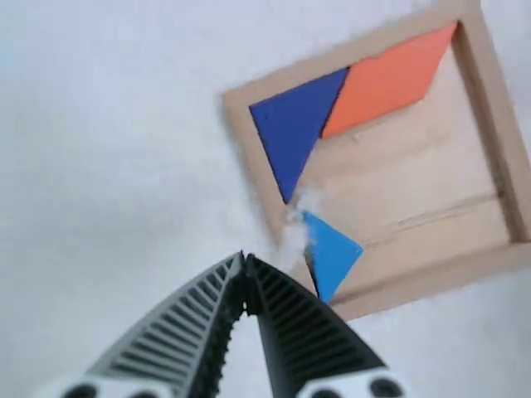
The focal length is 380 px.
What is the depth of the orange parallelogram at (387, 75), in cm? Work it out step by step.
Real size: about 2.3 cm
Edge pixels: (379, 56), (400, 107)
Size in the image = sqrt((400 - 379)^2 + (107 - 56)^2) = 55 px
Depth = focal length * real size / size in the image = 380 * 2.3 / 55 = 15.9 cm
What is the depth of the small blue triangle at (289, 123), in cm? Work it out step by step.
Real size: about 3.2 cm
Edge pixels: (252, 106), (318, 136)
Size in the image = sqrt((318 - 252)^2 + (136 - 106)^2) = 72 px
Depth = focal length * real size / size in the image = 380 * 3.2 / 72 = 16.9 cm
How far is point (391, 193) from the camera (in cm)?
17.1
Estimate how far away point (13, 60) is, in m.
0.173
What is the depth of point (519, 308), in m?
0.177
